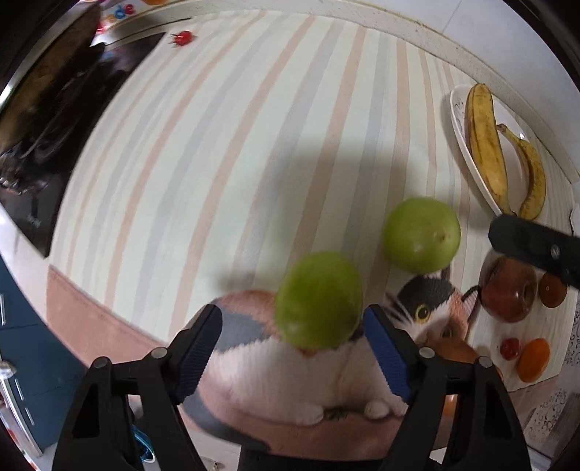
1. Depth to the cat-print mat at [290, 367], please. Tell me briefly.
The cat-print mat at [290, 367] sits about 14.9 centimetres away.
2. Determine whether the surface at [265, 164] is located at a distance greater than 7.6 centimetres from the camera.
Yes
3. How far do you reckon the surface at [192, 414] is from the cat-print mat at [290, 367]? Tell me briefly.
approx 10.5 centimetres
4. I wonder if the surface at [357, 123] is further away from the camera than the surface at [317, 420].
Yes
